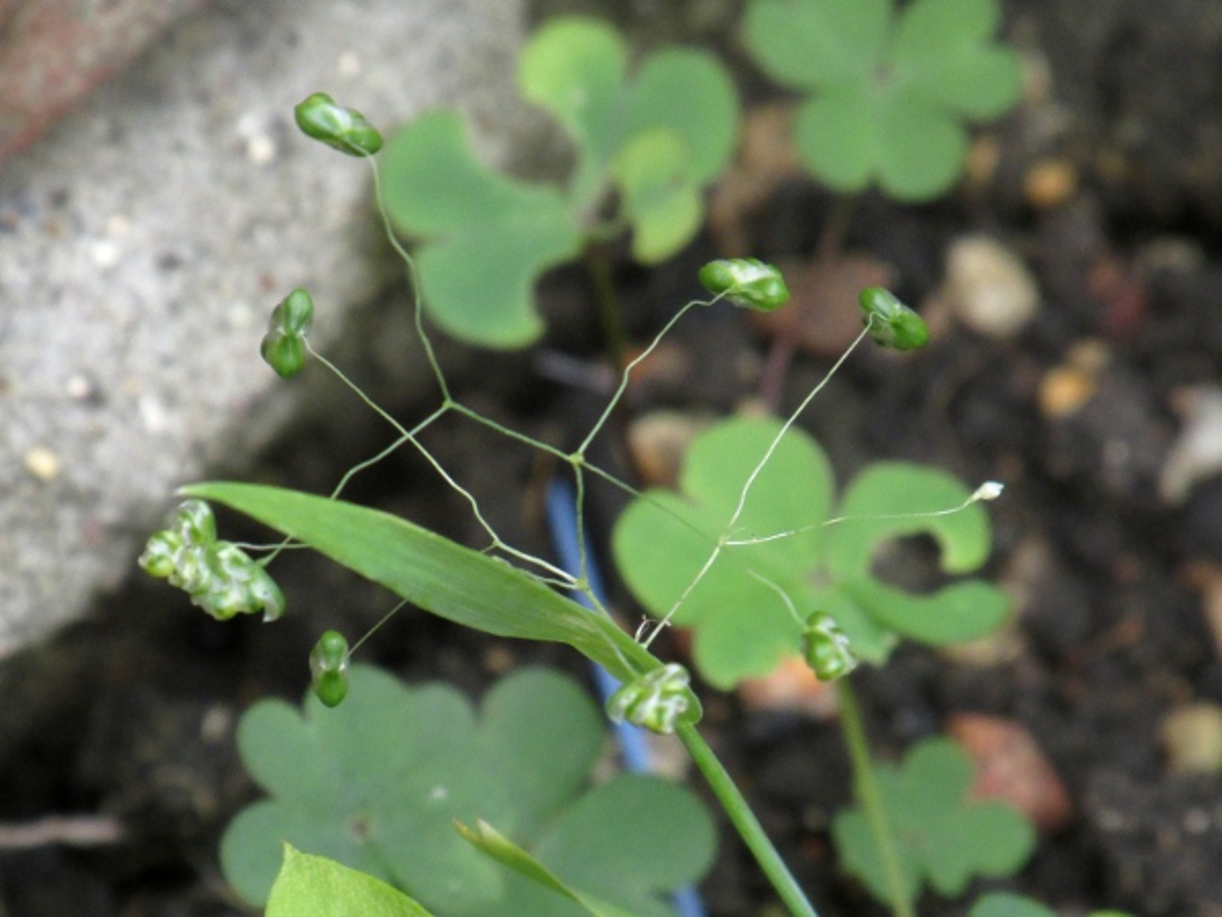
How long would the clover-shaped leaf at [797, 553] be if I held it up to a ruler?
It measures roughly 3.2cm.

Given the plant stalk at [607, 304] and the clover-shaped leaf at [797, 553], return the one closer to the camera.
The clover-shaped leaf.

